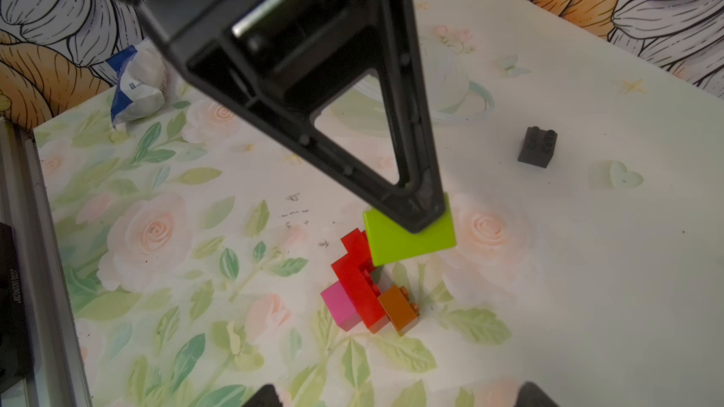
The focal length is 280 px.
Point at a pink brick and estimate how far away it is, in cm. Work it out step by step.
Position in the image: (338, 303)
Endpoints: (329, 287), (352, 327)
Apparent size = √((352 − 329)² + (327 − 287)²) = 46 px
Physical size ≈ 3.9 cm
Depth = focal length × physical size ÷ apparent size = 280 × 3.9 ÷ 46 = 23.7 cm
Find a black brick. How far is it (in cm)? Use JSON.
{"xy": [538, 146], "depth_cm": 30.3}
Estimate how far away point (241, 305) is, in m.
0.277
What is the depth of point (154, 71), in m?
0.408
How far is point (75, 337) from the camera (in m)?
0.278
